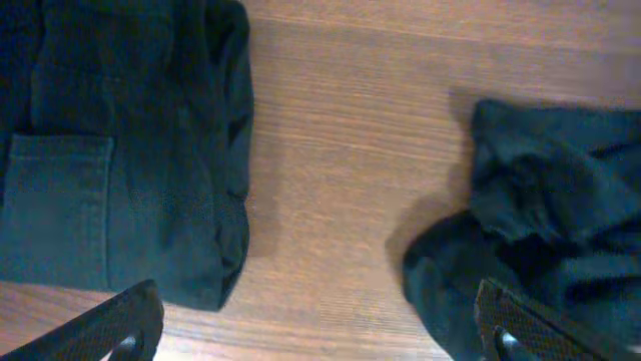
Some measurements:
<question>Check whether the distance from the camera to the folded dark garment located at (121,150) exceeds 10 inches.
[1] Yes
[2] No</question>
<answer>2</answer>
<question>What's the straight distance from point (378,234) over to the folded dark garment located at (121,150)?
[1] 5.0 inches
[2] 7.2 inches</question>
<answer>2</answer>
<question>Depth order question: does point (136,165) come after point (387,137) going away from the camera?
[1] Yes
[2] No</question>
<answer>2</answer>
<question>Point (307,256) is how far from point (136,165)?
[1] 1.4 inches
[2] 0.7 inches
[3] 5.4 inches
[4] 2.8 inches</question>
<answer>3</answer>
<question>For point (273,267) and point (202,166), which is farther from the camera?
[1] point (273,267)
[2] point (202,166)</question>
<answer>1</answer>
